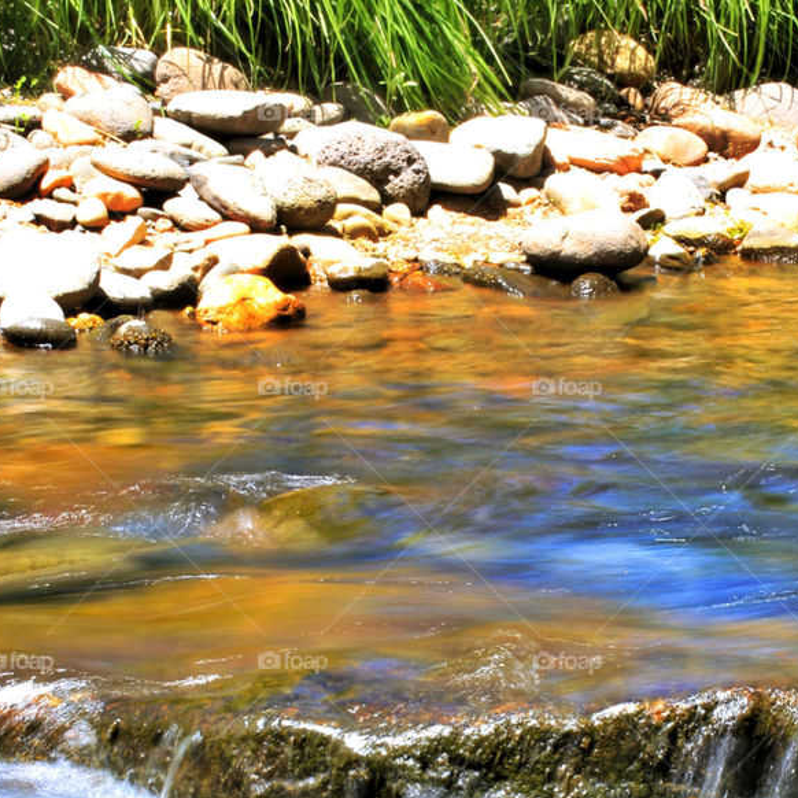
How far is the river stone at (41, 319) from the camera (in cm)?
593.0
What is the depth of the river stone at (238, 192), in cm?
690.2
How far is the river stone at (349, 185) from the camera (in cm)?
734.8
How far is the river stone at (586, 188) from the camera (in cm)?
776.2
